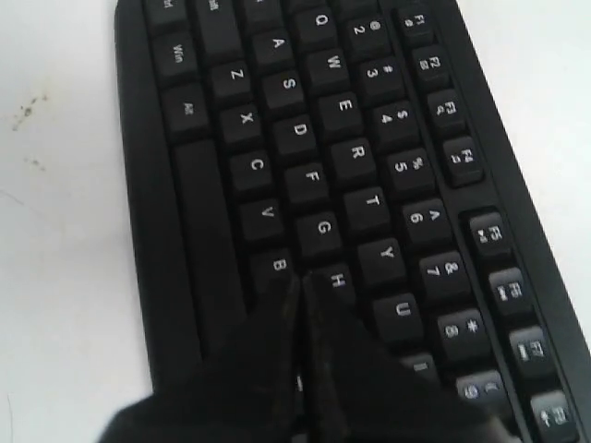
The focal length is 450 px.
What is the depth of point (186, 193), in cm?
17.0
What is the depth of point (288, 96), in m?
0.175
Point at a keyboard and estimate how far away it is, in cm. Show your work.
Location: (305, 138)
Opposite edges: (132, 221), (538, 221)
Size in the image = 538 - 132 = 406 px
True size ≈ 14.8 cm
Depth = focal length * true size / size in the image = 450 * 14.8 / 406 = 16.4 cm
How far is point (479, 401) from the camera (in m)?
0.146
